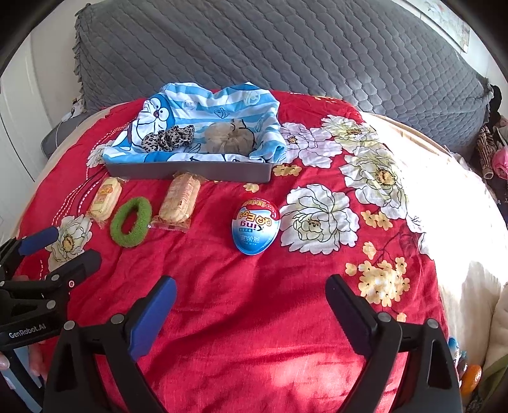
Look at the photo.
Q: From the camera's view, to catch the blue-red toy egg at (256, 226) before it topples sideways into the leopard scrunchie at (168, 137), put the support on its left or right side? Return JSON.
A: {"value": "left"}
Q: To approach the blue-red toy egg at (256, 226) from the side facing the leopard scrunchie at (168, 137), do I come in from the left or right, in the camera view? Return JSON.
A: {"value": "left"}
